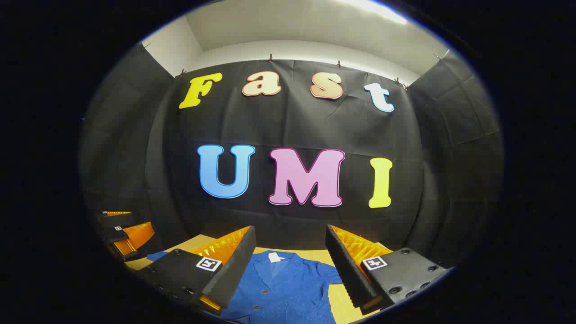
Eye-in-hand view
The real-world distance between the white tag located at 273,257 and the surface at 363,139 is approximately 83.6 cm.
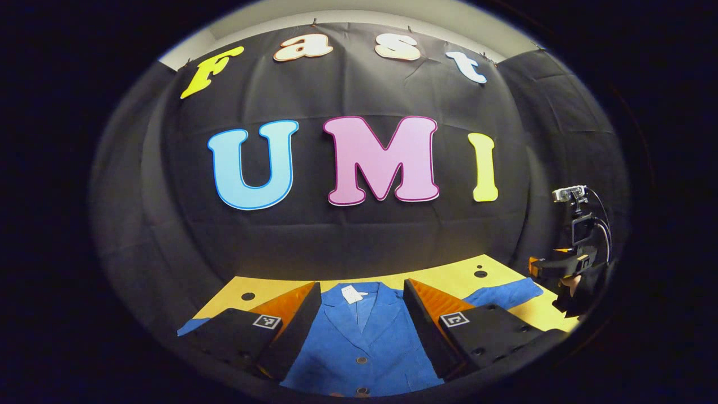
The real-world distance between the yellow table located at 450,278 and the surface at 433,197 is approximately 34.6 cm.
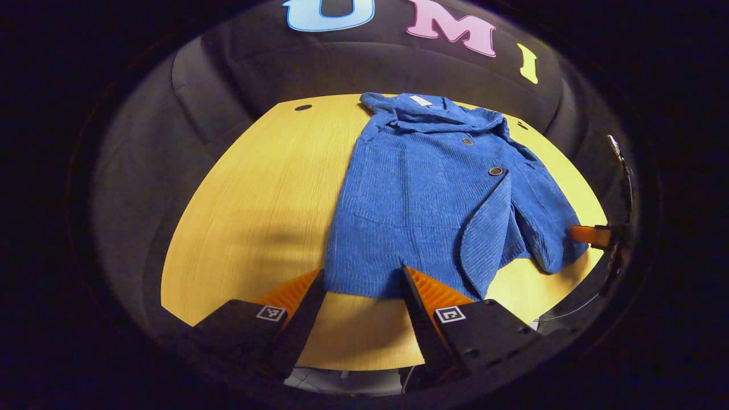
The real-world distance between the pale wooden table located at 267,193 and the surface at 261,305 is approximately 18.8 cm.
